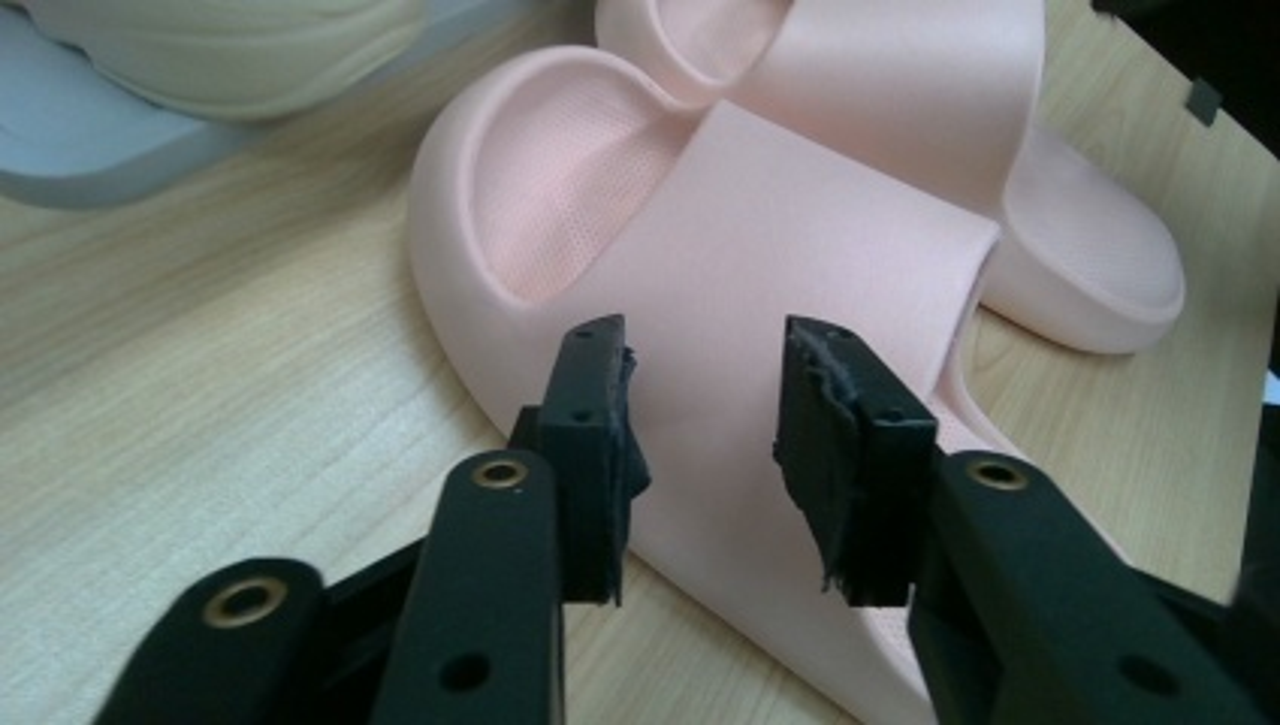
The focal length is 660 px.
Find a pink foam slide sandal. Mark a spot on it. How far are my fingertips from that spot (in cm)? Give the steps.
Where the fingertips would meet: at (698, 374), depth: about 11.2 cm
Pink foam slide sandal: at (611, 200), depth: about 18.5 cm
Ahead = object depth - fingertip depth = 18.5 - 11.2 = 7.3 cm
Right of the fingertips: about -1.8 cm
Down from the fingertips: about -4.7 cm
Straight-line distance = sqrt(ahead^2 + right^2 + down^2) = sqrt(7.3^2 + (-1.8)^2 + (-4.7)^2) = 8.9 cm
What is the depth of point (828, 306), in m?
0.13
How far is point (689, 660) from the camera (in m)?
0.16
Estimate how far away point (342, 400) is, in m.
0.16
